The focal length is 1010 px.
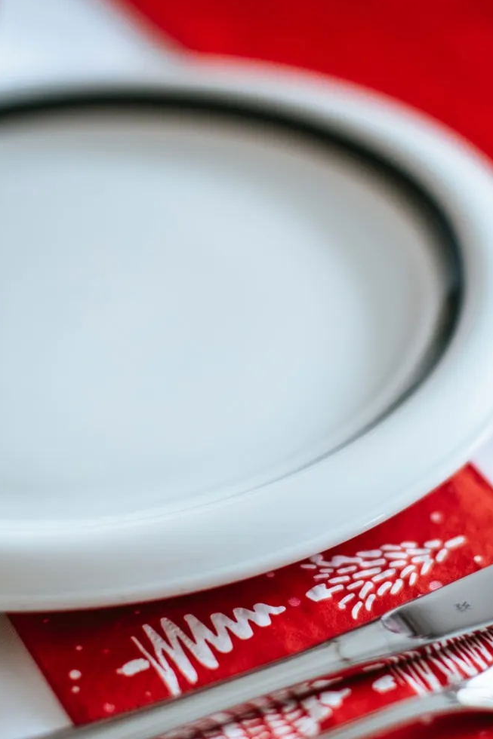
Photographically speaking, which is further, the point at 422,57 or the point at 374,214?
the point at 422,57

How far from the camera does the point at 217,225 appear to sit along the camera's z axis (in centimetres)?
52

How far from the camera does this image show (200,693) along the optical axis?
0.31 m

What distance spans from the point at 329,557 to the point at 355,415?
6 cm

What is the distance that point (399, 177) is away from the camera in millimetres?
518

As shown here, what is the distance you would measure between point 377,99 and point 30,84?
202 mm

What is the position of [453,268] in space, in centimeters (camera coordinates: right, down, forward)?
(9, -5, 46)

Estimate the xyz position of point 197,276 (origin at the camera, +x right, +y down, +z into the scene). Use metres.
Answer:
(-0.02, -0.04, 0.49)

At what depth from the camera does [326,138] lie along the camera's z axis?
1.83 ft

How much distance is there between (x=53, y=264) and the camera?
0.51 meters

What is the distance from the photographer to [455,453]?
0.36m

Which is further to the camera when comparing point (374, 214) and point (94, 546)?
point (374, 214)

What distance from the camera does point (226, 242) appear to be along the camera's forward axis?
510 mm

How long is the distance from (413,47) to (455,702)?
1.80 ft

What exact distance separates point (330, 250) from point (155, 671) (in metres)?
0.23

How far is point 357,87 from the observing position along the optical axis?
71 cm

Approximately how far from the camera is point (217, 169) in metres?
0.56

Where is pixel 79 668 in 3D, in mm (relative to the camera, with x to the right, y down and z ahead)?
(-59, 106, 353)

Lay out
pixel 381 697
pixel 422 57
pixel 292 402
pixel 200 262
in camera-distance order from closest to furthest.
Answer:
pixel 381 697, pixel 292 402, pixel 200 262, pixel 422 57

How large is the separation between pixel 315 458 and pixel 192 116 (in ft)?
0.94

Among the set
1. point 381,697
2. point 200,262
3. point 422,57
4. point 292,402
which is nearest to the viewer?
point 381,697

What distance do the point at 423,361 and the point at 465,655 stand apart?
13 centimetres

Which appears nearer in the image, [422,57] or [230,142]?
[230,142]
